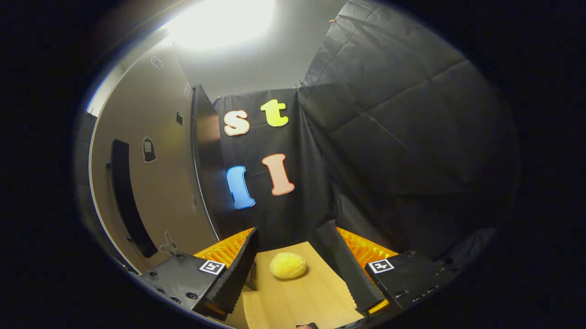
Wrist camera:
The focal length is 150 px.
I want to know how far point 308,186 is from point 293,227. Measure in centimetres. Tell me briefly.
32.7 cm
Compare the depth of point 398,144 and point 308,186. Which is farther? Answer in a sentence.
The farther one is point 308,186.
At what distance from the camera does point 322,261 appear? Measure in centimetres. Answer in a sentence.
Point 322,261 sits about 54.5 cm away.
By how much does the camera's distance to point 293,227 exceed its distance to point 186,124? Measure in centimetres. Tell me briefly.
57.3 cm more distance.
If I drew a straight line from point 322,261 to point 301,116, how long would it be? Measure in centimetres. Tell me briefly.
About 103.3 cm, straight-line.
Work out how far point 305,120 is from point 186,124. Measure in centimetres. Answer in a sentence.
That's roughly 80.4 cm.
